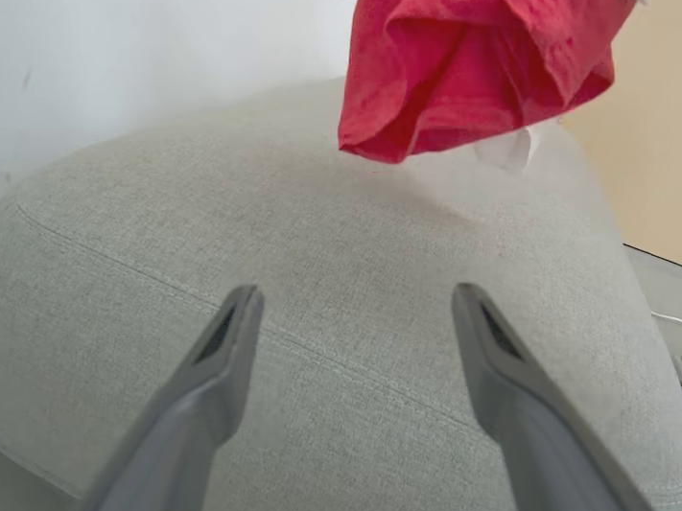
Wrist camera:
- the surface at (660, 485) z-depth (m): 0.261
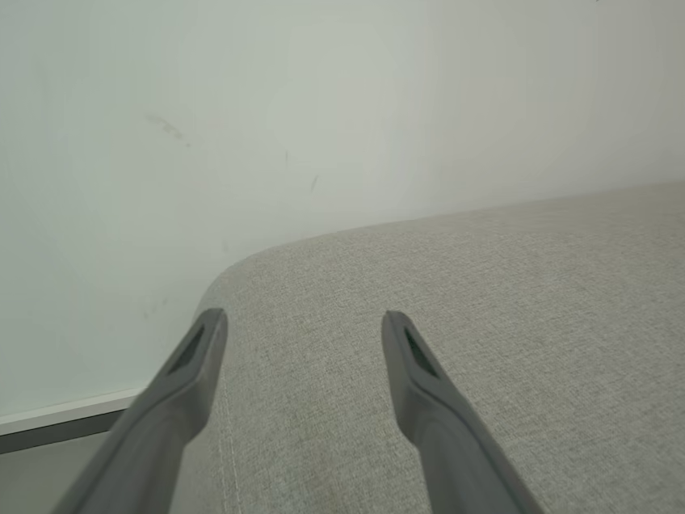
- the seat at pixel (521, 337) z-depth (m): 0.227
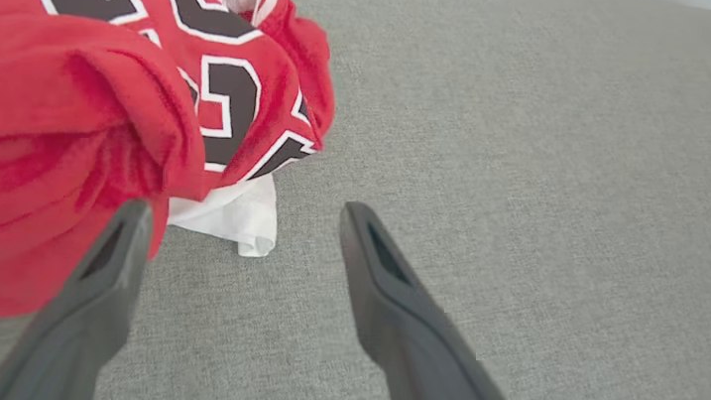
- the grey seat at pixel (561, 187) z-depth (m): 0.289
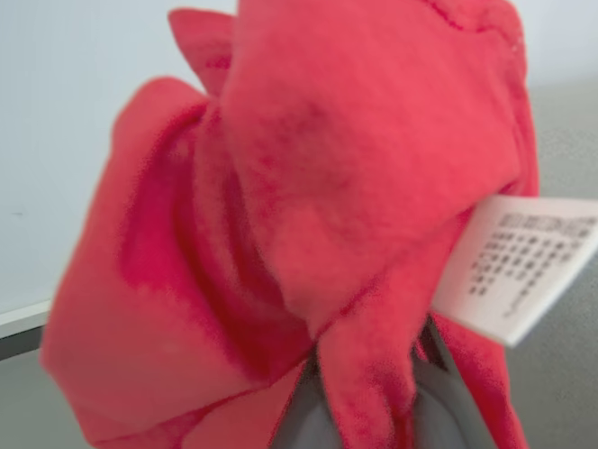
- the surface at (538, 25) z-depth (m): 0.652
